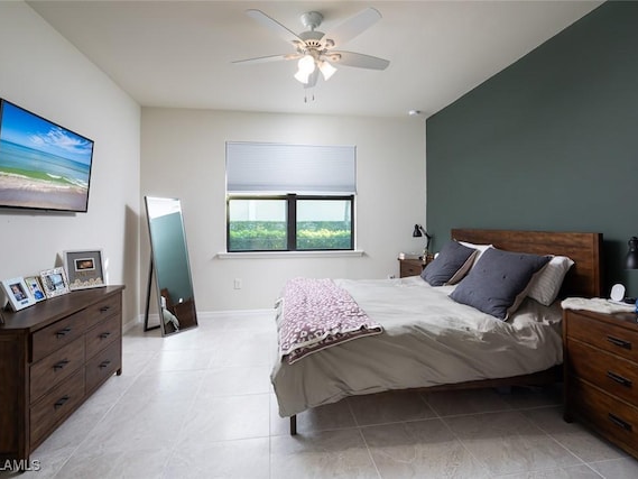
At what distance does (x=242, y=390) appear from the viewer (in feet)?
7.31

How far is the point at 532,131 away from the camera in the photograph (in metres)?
2.56

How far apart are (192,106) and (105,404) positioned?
3154mm

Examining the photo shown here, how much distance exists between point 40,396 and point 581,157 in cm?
362

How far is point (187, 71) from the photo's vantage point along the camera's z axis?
9.39 feet

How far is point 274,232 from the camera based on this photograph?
161 inches

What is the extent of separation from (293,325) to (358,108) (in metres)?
2.95

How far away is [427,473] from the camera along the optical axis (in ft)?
4.80

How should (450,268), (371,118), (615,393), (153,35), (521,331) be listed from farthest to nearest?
(371,118) > (450,268) > (153,35) > (521,331) > (615,393)

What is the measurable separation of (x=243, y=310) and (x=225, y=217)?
1.21 metres

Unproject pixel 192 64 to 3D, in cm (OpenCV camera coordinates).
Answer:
(-112, -155, 274)

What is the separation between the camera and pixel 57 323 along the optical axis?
172 centimetres

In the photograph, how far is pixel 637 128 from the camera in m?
1.83

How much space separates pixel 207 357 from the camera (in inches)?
110

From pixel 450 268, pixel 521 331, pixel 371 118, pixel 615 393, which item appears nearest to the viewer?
pixel 615 393

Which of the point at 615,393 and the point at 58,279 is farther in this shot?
the point at 58,279

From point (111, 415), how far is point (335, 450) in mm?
1419

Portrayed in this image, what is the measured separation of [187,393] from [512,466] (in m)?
2.01

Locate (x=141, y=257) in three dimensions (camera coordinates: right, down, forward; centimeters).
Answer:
(-213, 22, 373)

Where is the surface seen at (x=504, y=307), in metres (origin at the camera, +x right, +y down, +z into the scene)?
(1.21, 0.45, 1.99)

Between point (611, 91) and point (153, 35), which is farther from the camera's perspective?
point (153, 35)

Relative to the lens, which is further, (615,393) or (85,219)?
(85,219)

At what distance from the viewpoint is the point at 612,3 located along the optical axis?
6.32ft
